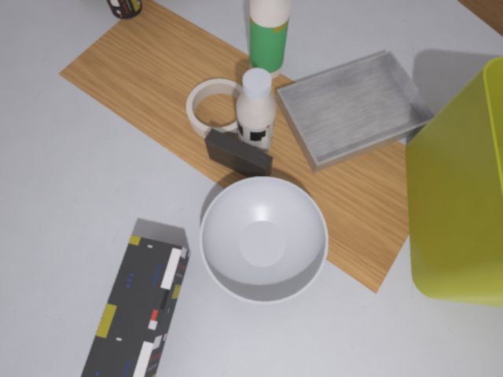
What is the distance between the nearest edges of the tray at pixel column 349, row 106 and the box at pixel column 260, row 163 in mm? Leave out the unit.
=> 56
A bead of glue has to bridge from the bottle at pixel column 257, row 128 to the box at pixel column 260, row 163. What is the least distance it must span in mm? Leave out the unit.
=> 7
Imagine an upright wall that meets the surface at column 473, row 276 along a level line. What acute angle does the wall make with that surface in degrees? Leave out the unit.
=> 0
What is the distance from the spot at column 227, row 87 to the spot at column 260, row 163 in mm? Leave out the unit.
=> 158
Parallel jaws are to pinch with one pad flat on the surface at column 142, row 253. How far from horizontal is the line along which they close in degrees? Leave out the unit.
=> 90
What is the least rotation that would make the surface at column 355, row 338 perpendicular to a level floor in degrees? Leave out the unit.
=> 90
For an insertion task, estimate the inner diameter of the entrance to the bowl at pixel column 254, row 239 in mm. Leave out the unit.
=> 143
